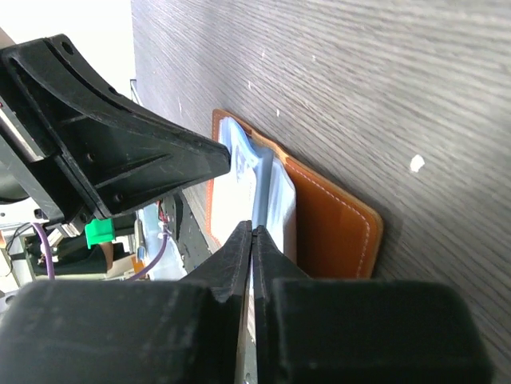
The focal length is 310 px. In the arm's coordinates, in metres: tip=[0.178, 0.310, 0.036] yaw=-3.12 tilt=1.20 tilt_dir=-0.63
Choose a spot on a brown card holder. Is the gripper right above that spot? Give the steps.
Brown card holder: at (339, 231)
Spot straight below the gripper: (274, 225)
Error right in the picture: about 0.039 m
Error up in the picture: about 0.011 m
Picture right, in the arm's axes = (cos(yaw), sin(yaw)) = (cos(-3.12), sin(-3.12)) = (-1.000, -0.022)
Picture up, in the arm's axes = (-sin(yaw), cos(yaw)) = (0.022, -1.000)
Move = error right * picture right + error up * picture up = 0.039 * (-1.000, -0.022) + 0.011 * (0.022, -1.000) = (-0.039, -0.012) m
Target = tip + move = (0.178, 0.310) + (-0.039, -0.012) = (0.139, 0.298) m
Length of the move = sqrt((-0.039)^2 + (-0.012)^2) = 0.041 m
Lined up (within 0.02 m)? 0.041 >= 0.02, so no
